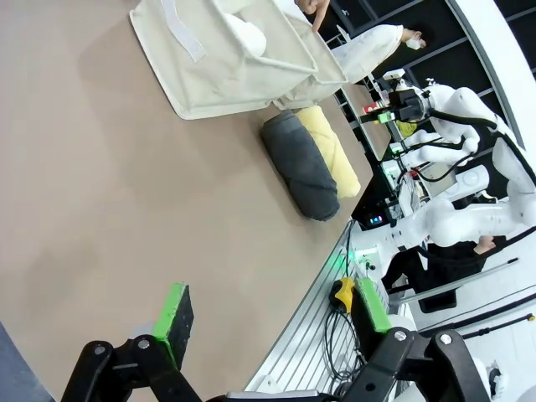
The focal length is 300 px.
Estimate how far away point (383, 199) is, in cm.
207.3
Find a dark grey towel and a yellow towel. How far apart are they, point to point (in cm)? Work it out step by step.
Dark grey towel: pixel (295, 154), depth ~ 51.6 cm
Yellow towel: pixel (313, 119), depth ~ 65.2 cm
Difference across the image ~ 11.7 cm
Depth difference = 65.2 - 51.6 = 13.6 cm
Distance = sqrt(difference across the image**2 + depth difference**2) = sqrt(11.7**2 + 13.6**2) = 17.9 cm
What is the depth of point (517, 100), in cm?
265.3
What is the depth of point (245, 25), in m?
0.507
